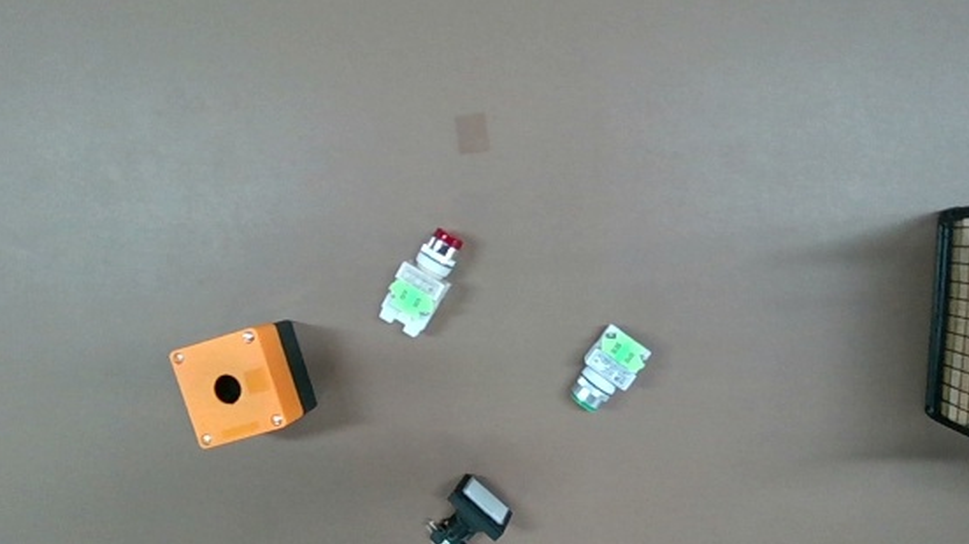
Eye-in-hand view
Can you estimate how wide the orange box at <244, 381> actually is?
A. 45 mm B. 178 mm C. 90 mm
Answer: C
